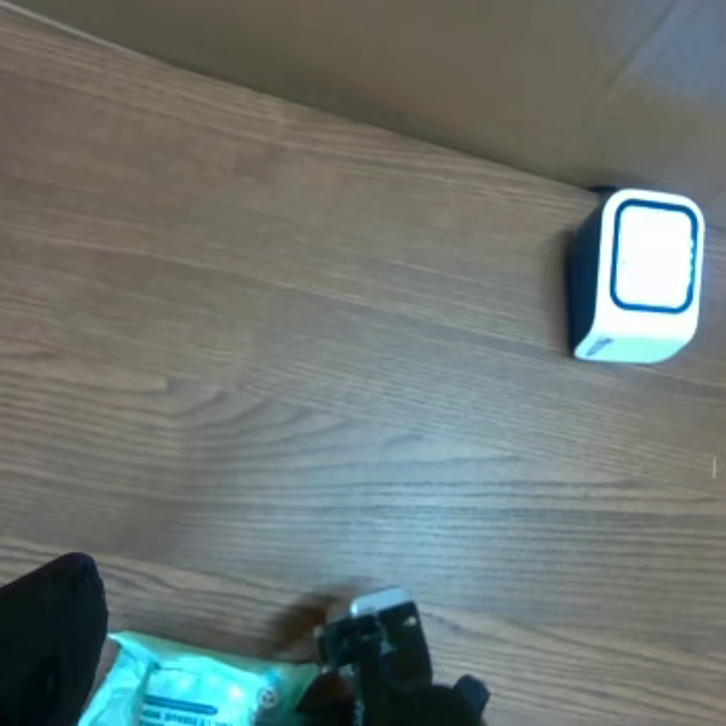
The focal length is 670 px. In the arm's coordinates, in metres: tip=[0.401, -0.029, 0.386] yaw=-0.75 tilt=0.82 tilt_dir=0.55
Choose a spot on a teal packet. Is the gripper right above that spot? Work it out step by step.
Teal packet: at (176, 685)
Where the gripper would land: (283, 580)
Offset right in the image ~ -0.059 m
Offset up in the image ~ -0.062 m
Image right, in the arm's axes = (cos(yaw), sin(yaw)) = (cos(-0.75), sin(-0.75)) = (0.732, -0.682)
Image up, in the arm's axes = (-sin(yaw), cos(yaw)) = (0.682, 0.732)
Move = offset right * image right + offset up * image up = -0.059 * (0.732, -0.682) + (-0.062) * (0.682, 0.732) = (-0.085, -0.005) m
Goal = tip + move = (0.401, -0.029) + (-0.085, -0.005) = (0.316, -0.034) m
Length of the move = sqrt((-0.085)**2 + (-0.005)**2) = 0.085 m
Lined up (within 0.02 m)? 0.085 >= 0.02, so no
